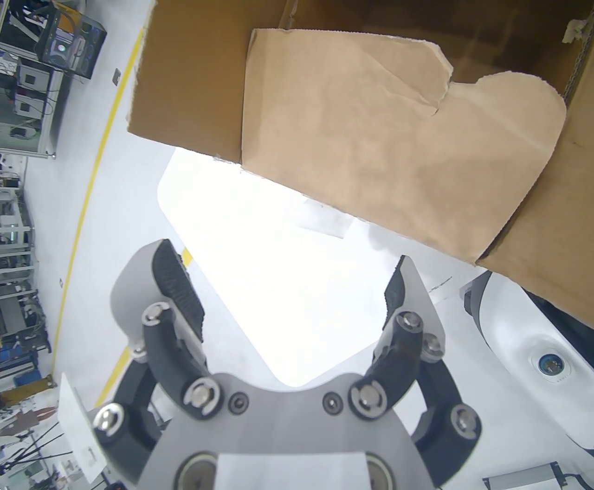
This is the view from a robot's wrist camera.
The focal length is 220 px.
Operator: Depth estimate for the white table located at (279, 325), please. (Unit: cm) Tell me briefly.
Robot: Maybe 43.7 cm.
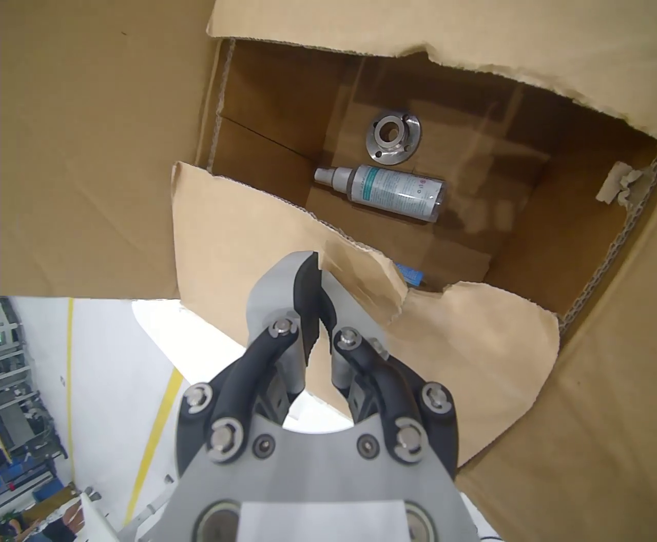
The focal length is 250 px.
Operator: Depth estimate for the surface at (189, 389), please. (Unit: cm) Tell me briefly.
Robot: Maybe 7.3 cm.
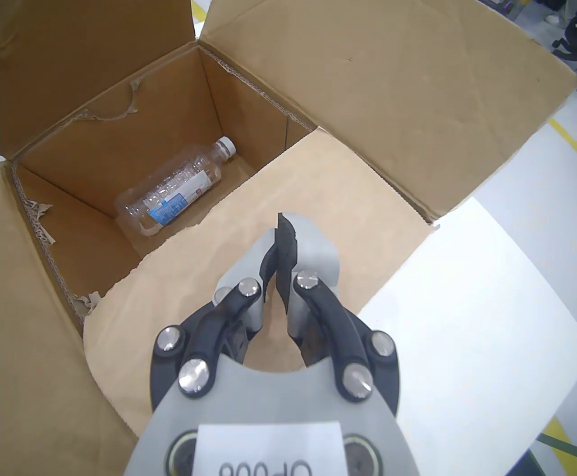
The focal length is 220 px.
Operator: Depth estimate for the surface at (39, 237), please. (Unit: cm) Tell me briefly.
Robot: Maybe 16.4 cm.
